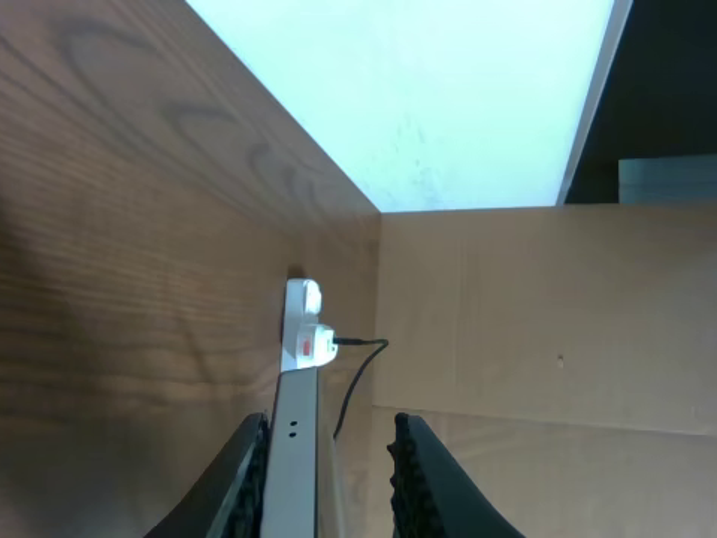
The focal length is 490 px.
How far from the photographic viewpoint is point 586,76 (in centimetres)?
52.9

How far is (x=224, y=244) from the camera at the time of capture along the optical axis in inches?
19.43

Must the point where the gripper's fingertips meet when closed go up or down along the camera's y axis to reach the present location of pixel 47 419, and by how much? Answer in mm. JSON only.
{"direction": "down", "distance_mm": 60}

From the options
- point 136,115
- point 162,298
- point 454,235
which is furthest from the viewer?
point 454,235

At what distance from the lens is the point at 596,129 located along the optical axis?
0.846m

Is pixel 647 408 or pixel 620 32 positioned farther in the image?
pixel 647 408

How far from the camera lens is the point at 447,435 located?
0.960 meters

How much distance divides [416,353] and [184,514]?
3.201 ft

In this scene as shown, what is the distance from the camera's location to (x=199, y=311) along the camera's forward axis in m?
0.454

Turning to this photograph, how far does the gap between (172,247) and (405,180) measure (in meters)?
0.549

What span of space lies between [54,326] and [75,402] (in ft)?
0.180

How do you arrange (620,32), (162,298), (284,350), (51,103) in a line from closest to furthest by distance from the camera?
(51,103) → (162,298) → (620,32) → (284,350)

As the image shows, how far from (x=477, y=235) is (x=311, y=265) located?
0.442 metres

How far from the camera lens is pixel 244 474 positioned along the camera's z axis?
0.071 metres

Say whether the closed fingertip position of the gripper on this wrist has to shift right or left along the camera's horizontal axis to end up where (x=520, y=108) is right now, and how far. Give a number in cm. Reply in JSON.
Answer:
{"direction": "right", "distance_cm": 20.3}

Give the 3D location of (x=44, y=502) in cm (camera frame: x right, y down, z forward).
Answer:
(-19.6, 14.5, 29.6)

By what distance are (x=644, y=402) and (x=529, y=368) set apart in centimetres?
19.8

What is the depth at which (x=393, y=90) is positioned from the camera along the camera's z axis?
0.576m

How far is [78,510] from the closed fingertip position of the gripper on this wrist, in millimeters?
319

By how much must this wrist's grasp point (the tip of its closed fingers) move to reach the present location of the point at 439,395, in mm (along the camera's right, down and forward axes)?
(166, 221, 886)

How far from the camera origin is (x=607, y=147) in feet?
2.970

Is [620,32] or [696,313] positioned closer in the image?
[620,32]

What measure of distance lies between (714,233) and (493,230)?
0.385m

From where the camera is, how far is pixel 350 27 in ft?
1.517

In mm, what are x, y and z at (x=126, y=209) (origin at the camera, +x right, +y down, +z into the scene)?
(-176, -45, 363)

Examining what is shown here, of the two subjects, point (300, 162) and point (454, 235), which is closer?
point (300, 162)

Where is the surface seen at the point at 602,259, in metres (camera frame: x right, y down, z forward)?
(0.464, -0.019, 0.926)
